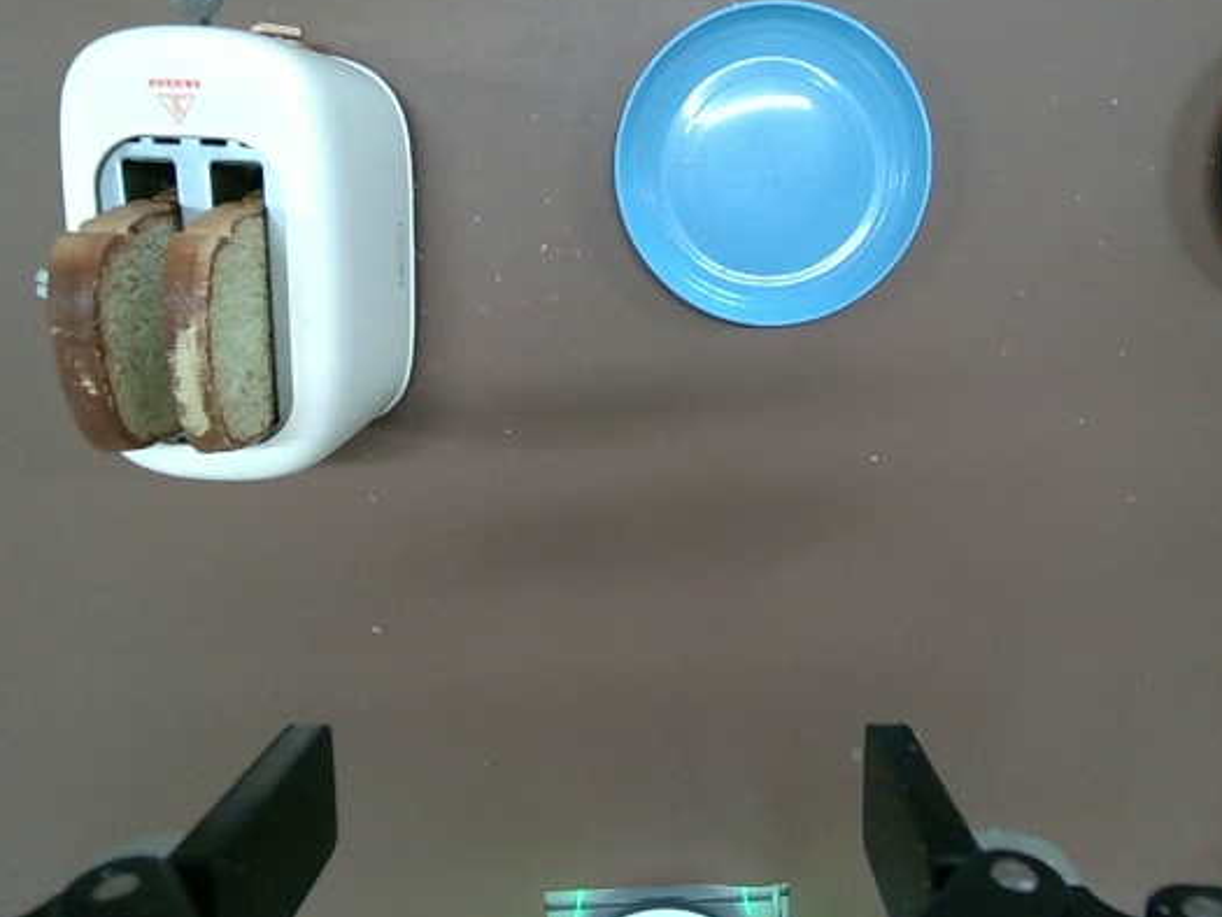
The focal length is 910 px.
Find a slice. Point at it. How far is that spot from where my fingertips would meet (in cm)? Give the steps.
Where the fingertips would meet: at (603, 744), depth ~ 16.4 cm
Slice: at (105, 266), depth ~ 37.3 cm
Forward = object depth - fingertip depth = 37.3 - 16.4 = 20.9 cm
Right of the fingertips ~ -22.1 cm
Down from the fingertips ~ -11.9 cm
Distance = sqrt(forward**2 + right**2 + down**2) = sqrt(20.9**2 + (-22.1)**2 + (-11.9)**2) = 32.7 cm
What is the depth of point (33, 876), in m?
0.702
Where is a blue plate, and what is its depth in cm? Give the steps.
Position in the image: (773, 147)
Opposite edges: (772, 1), (772, 324)
Span in the image = 324 - 1 = 323 px
Real span ~ 19.7 cm
Depth = focal length * real span / span in the image = 910 * 19.7 / 323 = 55.5 cm
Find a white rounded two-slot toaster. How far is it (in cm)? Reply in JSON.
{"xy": [203, 112], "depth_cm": 41.7}
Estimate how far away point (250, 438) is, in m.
0.426
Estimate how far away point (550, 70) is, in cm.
56.8
